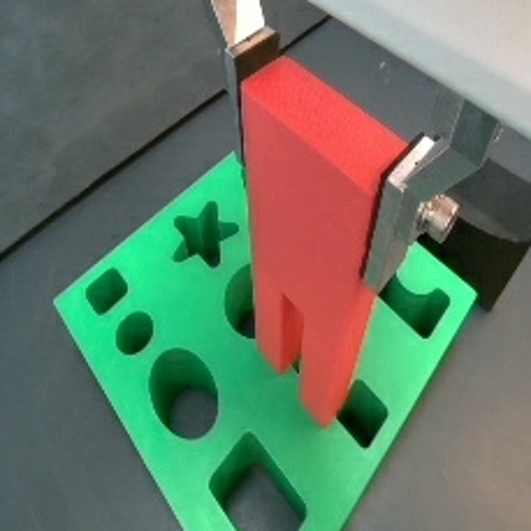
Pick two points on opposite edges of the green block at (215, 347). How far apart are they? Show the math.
True span ≈ 23.9 cm
Edge pixels: (86, 272), (386, 448)
Span in pixels = √((386 − 86)² + (448 − 272)²) = 348 px
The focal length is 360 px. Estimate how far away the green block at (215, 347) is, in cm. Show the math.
Distance = focal length × true span / span in pixels = 360 × 23.9 / 348 = 24.7 cm
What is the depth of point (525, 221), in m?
0.351
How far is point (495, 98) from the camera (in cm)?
6.6
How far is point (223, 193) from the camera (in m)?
0.316
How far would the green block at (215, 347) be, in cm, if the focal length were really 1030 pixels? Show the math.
Distance = focal length × true span / span in pixels = 1030 × 23.9 / 348 = 70.7 cm
